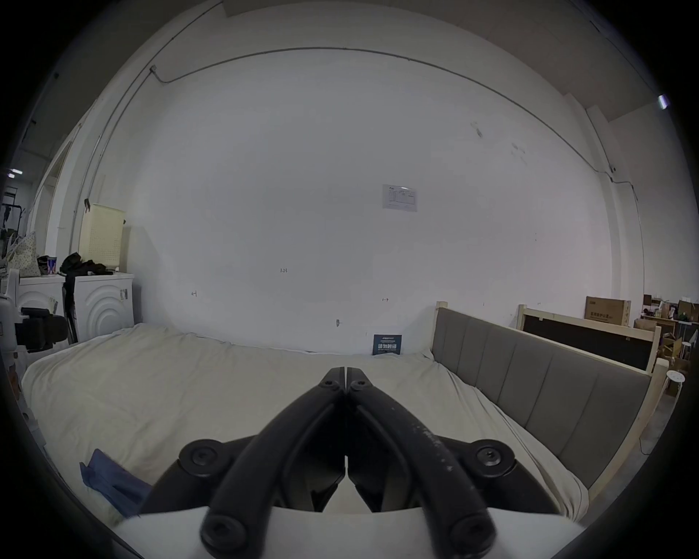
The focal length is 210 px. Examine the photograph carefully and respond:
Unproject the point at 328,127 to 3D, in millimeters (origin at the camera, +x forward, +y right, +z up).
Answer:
(1158, -144, 1045)

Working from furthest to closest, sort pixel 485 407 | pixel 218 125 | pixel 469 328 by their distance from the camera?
1. pixel 218 125
2. pixel 469 328
3. pixel 485 407

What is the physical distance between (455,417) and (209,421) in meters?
0.76

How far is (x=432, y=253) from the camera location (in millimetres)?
1225

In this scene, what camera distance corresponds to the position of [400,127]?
1190 mm

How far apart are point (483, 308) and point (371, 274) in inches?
33.69

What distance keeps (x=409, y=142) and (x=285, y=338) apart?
1.54m

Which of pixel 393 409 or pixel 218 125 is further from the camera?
pixel 218 125

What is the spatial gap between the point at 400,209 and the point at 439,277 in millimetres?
488

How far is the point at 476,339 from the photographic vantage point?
2.373ft

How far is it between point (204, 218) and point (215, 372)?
39.30 inches

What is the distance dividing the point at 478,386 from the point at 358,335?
28.82 inches

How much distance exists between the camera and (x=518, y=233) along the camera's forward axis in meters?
1.27

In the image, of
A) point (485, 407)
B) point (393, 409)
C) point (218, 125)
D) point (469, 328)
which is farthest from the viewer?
point (218, 125)

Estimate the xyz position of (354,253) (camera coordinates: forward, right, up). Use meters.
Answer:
(1.195, 0.027, 0.155)

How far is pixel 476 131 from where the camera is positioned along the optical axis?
1.23m

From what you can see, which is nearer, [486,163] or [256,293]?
[256,293]

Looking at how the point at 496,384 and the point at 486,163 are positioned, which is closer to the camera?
the point at 496,384

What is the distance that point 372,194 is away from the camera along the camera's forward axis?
1194 millimetres

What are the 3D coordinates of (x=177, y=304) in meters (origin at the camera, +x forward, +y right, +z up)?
(1.122, -1.211, -0.171)

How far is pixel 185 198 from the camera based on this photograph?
3.633 feet

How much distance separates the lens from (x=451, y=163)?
1222mm

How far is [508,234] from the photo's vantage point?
1262mm
